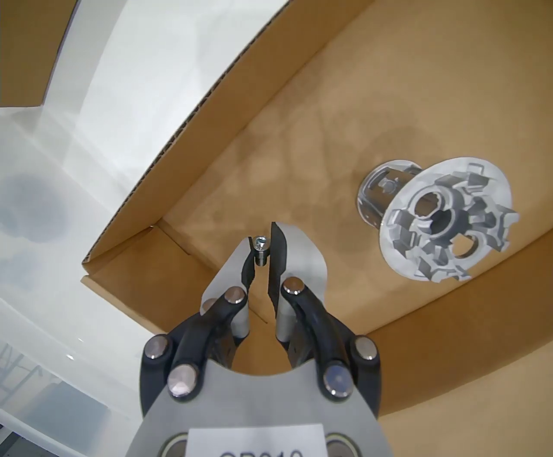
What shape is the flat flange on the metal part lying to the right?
The flange is round, like a disc.
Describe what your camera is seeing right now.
A two-fingered gripper is holding a small metal bolt over an open cardboard box, which also contains a silvery metal part with a round flange and a toothed top.
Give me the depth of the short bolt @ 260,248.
11.8 cm
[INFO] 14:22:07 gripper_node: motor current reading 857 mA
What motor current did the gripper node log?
857 mA
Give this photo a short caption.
A robot gripper pinches a little bolt above a cardboard box.
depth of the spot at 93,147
14.4 cm
